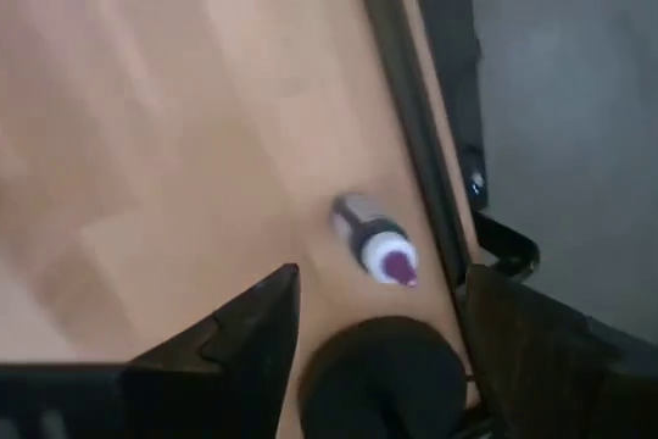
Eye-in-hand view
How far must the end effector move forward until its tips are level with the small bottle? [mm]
102 millimetres.

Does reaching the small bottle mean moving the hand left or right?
Right.

